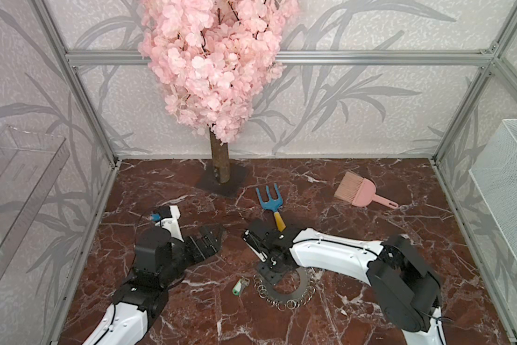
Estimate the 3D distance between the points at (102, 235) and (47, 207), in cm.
16.9
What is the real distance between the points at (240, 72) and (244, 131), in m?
0.457
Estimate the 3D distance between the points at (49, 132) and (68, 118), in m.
0.092
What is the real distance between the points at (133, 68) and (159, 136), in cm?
26.0
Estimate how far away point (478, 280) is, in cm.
94.2
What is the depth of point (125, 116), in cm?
112.7
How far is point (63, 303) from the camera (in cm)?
94.4
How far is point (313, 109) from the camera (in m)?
1.129
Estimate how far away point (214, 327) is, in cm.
85.4
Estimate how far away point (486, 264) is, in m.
1.023
